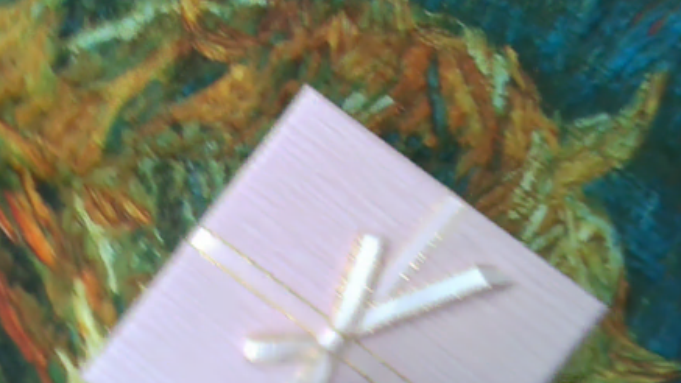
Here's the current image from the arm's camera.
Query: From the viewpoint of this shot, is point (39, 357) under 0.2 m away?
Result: No
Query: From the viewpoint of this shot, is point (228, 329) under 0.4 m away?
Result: Yes
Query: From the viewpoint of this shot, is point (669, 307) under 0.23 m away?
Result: No
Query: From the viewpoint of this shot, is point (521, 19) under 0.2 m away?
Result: No
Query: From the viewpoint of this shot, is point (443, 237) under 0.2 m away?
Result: No
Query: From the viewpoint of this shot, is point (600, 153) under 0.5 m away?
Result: Yes
